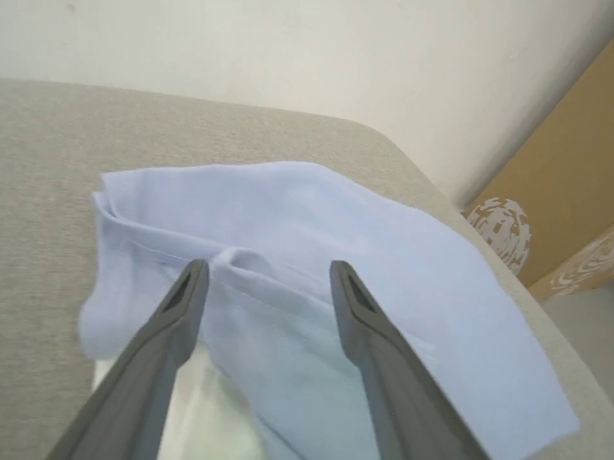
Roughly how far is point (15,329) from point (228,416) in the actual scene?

107 millimeters

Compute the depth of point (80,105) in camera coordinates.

278 millimeters

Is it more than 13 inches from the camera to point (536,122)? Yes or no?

Yes

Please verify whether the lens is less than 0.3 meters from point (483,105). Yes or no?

No

